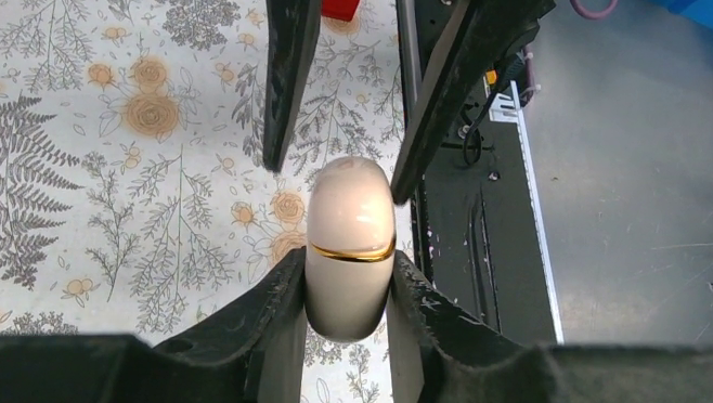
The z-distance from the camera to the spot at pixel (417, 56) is 49.9 cm.
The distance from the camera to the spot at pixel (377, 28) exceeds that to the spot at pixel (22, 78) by 12.8 cm.
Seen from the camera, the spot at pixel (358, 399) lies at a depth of 36.6 cm.
